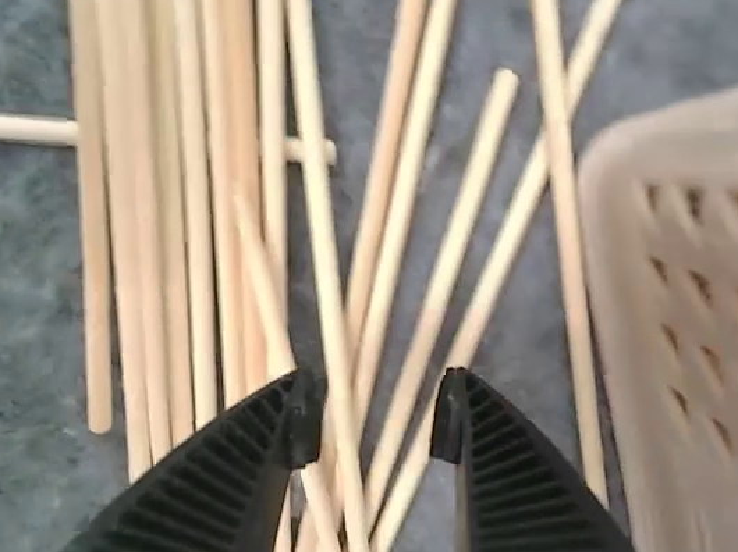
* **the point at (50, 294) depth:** 16 centimetres
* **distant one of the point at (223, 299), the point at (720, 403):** the point at (223, 299)
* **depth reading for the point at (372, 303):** 16 centimetres
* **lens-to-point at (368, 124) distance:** 16 centimetres
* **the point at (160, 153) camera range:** 15 centimetres
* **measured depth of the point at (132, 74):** 14 centimetres
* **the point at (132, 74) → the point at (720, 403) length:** 14 centimetres
